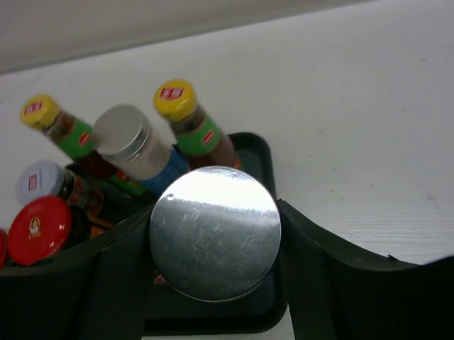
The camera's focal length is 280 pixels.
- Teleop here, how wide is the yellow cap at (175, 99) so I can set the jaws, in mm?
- ~31mm
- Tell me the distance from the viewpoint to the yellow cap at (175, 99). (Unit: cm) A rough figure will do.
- ~21cm
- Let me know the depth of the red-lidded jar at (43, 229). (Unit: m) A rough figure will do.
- ~0.26m
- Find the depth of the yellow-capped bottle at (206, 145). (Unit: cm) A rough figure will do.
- ~25cm
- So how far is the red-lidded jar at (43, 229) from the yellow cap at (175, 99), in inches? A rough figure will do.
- ~7in
